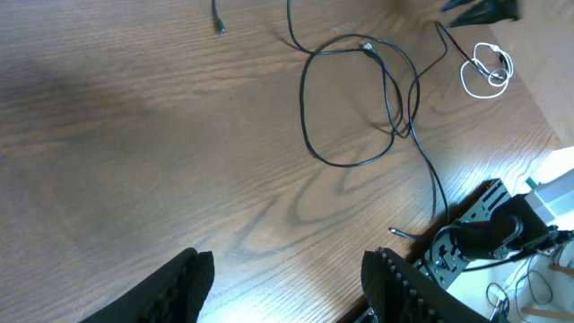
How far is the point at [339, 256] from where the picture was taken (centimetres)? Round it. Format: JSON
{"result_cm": 45}

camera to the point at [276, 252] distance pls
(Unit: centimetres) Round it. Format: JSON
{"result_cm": 41}

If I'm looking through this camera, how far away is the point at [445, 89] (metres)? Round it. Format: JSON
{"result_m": 0.66}

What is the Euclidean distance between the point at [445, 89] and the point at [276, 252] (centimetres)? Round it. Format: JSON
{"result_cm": 54}

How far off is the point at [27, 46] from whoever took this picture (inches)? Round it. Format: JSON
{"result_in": 14}

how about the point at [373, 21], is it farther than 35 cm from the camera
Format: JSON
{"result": true}

